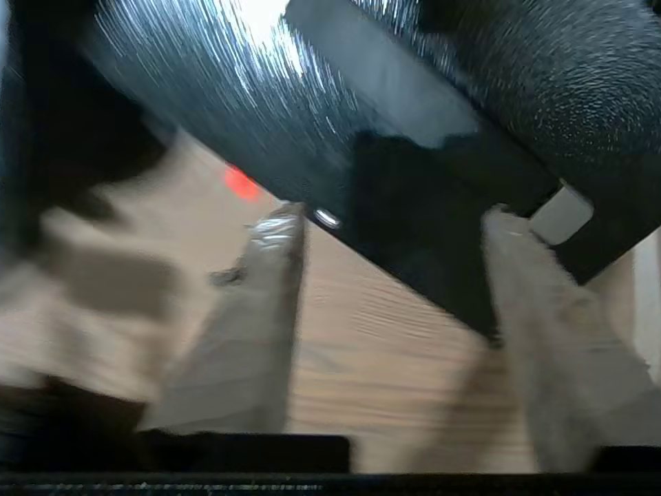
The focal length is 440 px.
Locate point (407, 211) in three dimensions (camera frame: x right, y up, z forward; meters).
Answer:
(0.038, 0.018, 0.218)

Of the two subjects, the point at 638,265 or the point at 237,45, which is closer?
the point at 237,45

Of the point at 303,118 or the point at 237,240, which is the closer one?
the point at 303,118

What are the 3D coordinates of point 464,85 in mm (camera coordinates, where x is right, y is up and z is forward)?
(57, 69, 185)

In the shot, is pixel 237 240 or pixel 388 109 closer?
pixel 388 109

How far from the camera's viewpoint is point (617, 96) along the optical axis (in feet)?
0.594

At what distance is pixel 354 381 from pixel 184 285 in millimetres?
210

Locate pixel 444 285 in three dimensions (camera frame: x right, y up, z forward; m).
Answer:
(0.062, -0.021, 0.239)

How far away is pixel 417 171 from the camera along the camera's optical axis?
0.207 metres

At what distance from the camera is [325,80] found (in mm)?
191

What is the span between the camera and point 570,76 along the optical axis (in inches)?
7.06

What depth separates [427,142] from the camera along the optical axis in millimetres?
199

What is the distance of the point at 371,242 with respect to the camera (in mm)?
229

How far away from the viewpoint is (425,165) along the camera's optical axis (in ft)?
0.674

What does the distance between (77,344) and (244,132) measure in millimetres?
415

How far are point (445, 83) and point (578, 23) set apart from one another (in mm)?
56

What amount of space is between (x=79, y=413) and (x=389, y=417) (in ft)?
1.185

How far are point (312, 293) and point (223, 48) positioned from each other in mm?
285

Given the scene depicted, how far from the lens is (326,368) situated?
0.488 metres

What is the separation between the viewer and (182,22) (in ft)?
0.611

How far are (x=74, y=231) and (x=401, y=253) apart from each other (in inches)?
13.62
